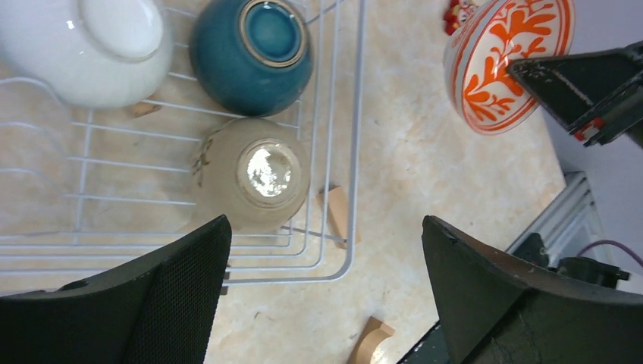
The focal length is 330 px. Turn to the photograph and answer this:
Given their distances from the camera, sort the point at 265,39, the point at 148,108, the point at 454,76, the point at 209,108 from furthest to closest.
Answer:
1. the point at 209,108
2. the point at 148,108
3. the point at 265,39
4. the point at 454,76

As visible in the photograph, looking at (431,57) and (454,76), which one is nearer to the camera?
(454,76)

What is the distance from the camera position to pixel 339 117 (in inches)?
16.45

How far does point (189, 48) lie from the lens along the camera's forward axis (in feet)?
1.01

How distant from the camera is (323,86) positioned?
0.41 m

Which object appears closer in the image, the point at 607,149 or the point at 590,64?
the point at 590,64

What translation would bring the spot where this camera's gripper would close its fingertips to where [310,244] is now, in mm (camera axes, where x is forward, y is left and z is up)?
(244, 20, -55)

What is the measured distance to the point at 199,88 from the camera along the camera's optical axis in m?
0.34

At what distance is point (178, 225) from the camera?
32.6 centimetres

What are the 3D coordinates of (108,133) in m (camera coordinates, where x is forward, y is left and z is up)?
(0.301, 0.203, 0.045)

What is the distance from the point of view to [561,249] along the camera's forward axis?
0.64 m

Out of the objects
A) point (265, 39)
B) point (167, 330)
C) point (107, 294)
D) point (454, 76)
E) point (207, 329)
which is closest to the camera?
point (107, 294)

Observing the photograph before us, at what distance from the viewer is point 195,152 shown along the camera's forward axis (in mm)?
301

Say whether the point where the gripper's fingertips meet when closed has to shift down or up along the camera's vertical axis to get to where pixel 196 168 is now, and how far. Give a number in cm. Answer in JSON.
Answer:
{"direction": "up", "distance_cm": 3.1}

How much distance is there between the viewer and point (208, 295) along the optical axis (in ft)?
0.39

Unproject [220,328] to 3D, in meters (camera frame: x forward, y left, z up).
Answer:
(0.340, 0.111, -0.153)

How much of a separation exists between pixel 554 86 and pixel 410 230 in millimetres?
255

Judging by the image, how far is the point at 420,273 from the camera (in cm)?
47.1

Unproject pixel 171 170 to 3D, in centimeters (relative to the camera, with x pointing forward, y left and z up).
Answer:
(30.9, 14.7, 1.1)

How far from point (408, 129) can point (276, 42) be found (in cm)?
25.1

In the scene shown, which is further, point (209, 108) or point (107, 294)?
point (209, 108)

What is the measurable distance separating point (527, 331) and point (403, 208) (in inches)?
15.47

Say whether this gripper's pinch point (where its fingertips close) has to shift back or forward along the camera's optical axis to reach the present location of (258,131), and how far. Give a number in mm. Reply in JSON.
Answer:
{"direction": "forward", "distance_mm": 135}

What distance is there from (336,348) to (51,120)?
0.38 m

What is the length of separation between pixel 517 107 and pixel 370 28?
238mm

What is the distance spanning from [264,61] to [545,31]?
9.31 inches

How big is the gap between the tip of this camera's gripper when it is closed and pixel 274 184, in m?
0.14
